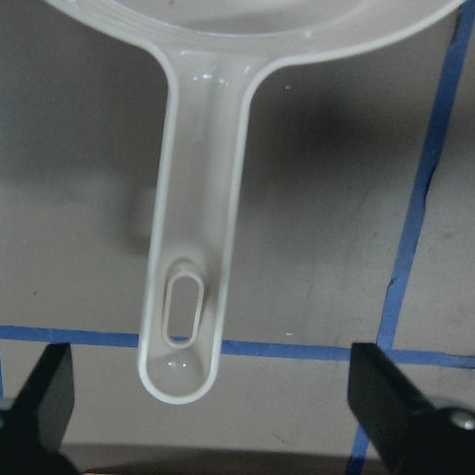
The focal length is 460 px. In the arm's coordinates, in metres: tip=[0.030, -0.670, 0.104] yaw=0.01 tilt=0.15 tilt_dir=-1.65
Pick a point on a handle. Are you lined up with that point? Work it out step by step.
Handle: pixel (211, 86)
Spot straight below the gripper: (207, 284)
Error right in the image ≈ 0.002 m
Error up in the image ≈ 0.082 m
Image right, in the arm's axes = (cos(yaw), sin(yaw)) = (cos(0.01), sin(0.01)) = (1.000, 0.010)
Image up, in the arm's axes = (-sin(yaw), cos(yaw)) = (-0.010, 1.000)
Move = error right * image right + error up * image up = 0.002 * (1.000, 0.010) + 0.082 * (-0.010, 1.000) = (0.001, 0.082) m
Goal = tip + move = (0.030, -0.670) + (0.001, 0.082) = (0.031, -0.588) m
Length of the move = sqrt(0.001^2 + 0.082^2) = 0.082 m
Lined up (within 0.02 m)? 0.082 >= 0.02, so no
